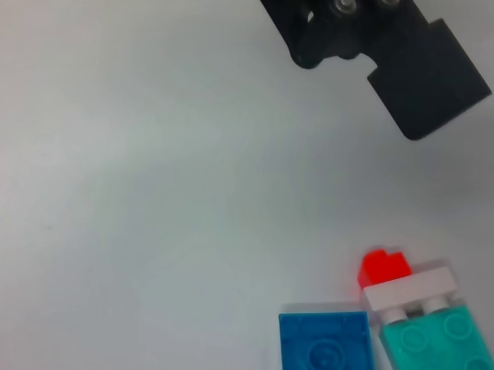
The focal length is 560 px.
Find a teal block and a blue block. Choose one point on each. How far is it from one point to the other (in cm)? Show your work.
Teal block: at (439, 357), depth ≈ 19.4 cm
Blue block: at (328, 357), depth ≈ 19.7 cm
Gap in the image plane ≈ 3.7 cm
Depth gap = 19.7 − 19.4 = 0.3 cm
Total distance = √(gap in the image plane² + depth gap²) = √(3.7² + 0.3²) = 3.7 cm
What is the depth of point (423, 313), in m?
0.21
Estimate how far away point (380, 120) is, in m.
0.26
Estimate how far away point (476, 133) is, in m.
0.25
